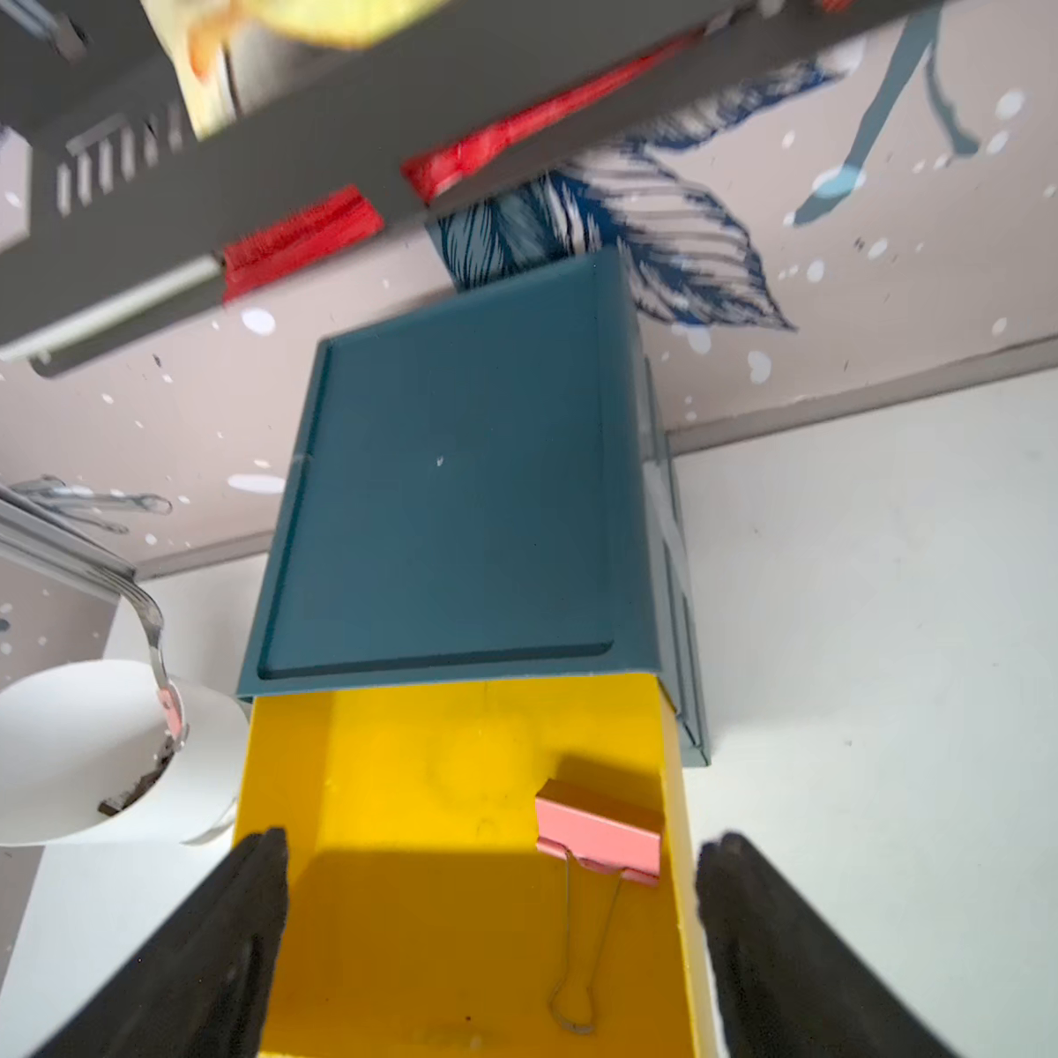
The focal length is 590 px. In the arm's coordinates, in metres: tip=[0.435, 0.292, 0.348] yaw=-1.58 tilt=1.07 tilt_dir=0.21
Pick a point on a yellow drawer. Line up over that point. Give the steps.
Yellow drawer: pixel (418, 760)
Going straight down, the gripper lands at: (656, 902)
Error right in the picture ≈ -0.106 m
Error up in the picture ≈ 0.056 m
Picture right, in the arm's axes = (cos(yaw), sin(yaw)) = (cos(-1.58), sin(-1.58)) = (-0.009, -1.000)
Picture up, in the arm's axes = (-sin(yaw), cos(yaw)) = (1.000, -0.009)
Move = error right × picture right + error up × picture up = -0.106 × (-0.009, -1.000) + 0.056 × (1.000, -0.009) = (0.057, 0.105) m
Goal = tip + move = (0.435, 0.292) + (0.057, 0.105) = (0.492, 0.397) m
Length of the move = √(0.057² + 0.105²) = 0.119 m
Lined up before moving (within 0.02 m)? 0.119 ≥ 0.02, so no
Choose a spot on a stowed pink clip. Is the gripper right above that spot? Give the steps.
Stowed pink clip: pixel (599, 832)
Going straight down, the gripper lands at: (656, 902)
Error right in the picture ≈ -0.017 m
Error up in the picture ≈ 0.022 m
Picture right, in the arm's axes = (cos(yaw), sin(yaw)) = (cos(-1.58), sin(-1.58)) = (-0.009, -1.000)
Picture up, in the arm's axes = (-sin(yaw), cos(yaw)) = (1.000, -0.009)
Move = error right × picture right + error up × picture up = -0.017 × (-0.009, -1.000) + 0.022 × (1.000, -0.009) = (0.022, 0.017) m
Goal = tip + move = (0.435, 0.292) + (0.022, 0.017) = (0.457, 0.309) m
Length of the move = √(0.022² + 0.017²) = 0.028 m
Lined up (within 0.02 m)? 0.028 ≥ 0.02, so no
